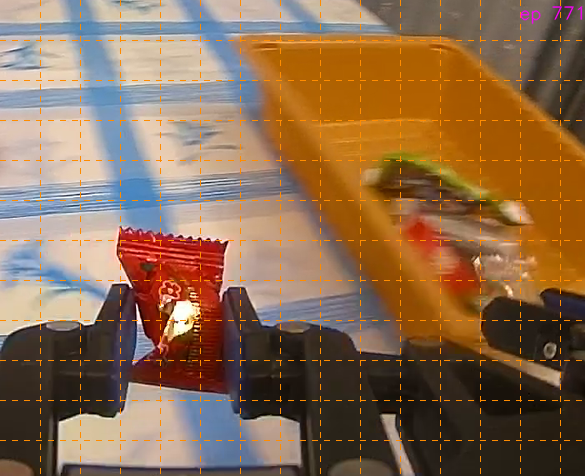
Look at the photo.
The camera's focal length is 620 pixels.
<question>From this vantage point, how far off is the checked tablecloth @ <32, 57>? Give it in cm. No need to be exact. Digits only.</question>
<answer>43</answer>
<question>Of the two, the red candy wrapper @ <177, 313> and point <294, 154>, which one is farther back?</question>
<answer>point <294, 154></answer>
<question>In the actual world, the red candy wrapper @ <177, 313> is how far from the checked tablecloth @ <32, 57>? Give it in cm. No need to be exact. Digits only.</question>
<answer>37</answer>
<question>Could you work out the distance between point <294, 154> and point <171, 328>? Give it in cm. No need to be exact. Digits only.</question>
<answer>26</answer>
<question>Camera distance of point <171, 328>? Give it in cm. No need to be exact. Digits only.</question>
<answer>14</answer>
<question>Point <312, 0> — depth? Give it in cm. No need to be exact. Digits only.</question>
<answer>65</answer>
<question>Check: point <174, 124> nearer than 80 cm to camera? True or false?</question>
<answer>true</answer>
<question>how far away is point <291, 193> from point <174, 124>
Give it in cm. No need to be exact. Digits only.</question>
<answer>10</answer>
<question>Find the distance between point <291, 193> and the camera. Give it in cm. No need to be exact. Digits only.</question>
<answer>39</answer>
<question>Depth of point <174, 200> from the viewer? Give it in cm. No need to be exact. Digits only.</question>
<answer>36</answer>
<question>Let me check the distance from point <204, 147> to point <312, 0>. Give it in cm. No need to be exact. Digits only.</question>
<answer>32</answer>
